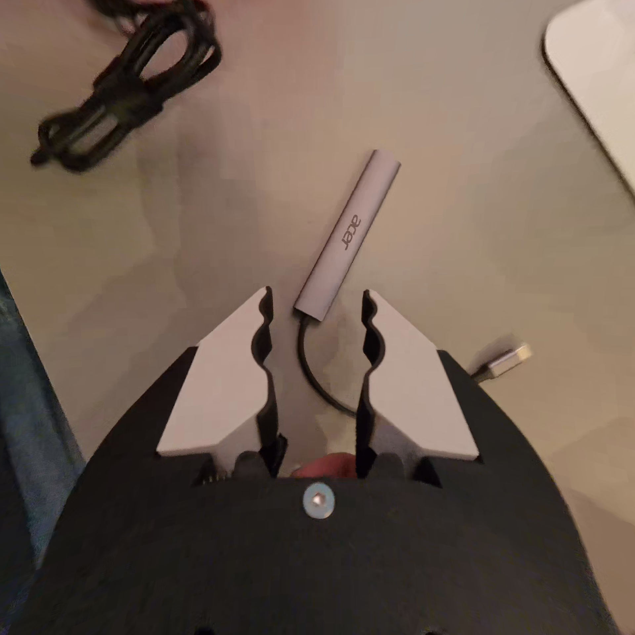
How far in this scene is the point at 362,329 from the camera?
6.96 inches

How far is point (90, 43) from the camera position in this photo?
0.182 meters

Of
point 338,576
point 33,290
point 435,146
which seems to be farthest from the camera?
point 435,146

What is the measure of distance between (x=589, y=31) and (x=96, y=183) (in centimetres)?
37.8

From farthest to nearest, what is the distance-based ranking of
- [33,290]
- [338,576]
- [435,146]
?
[435,146], [33,290], [338,576]

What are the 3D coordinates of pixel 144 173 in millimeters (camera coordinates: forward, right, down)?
(176, -115, -95)

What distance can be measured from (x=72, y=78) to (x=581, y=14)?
37.6 cm

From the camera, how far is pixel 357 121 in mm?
190

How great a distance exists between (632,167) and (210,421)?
0.320m

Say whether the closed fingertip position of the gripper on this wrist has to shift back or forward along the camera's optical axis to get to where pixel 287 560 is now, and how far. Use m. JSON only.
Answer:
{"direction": "back", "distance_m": 0.110}

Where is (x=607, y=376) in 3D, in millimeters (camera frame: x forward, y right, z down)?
(185, 201, 41)

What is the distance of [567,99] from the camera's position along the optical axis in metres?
0.202

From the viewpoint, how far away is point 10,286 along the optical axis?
163 millimetres

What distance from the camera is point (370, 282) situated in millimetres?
180

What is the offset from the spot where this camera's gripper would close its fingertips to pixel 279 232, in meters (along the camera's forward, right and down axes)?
(0.026, -0.026, -0.043)

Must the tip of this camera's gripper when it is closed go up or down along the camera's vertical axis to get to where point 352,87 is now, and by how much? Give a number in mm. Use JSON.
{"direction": "up", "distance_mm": 151}

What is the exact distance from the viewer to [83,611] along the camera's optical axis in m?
0.038

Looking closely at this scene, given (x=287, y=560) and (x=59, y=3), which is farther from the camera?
(x=59, y=3)

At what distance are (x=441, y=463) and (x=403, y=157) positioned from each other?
0.652 ft

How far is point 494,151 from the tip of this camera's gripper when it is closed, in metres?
0.173

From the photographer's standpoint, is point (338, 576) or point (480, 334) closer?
point (338, 576)

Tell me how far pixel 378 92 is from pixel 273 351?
20.0 cm

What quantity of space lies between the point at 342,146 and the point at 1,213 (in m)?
0.224

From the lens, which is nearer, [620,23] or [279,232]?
[279,232]

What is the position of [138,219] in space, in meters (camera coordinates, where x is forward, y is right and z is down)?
(0.173, -0.116, -0.064)

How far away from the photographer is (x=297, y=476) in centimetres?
16.5

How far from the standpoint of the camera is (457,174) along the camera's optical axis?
0.191 metres
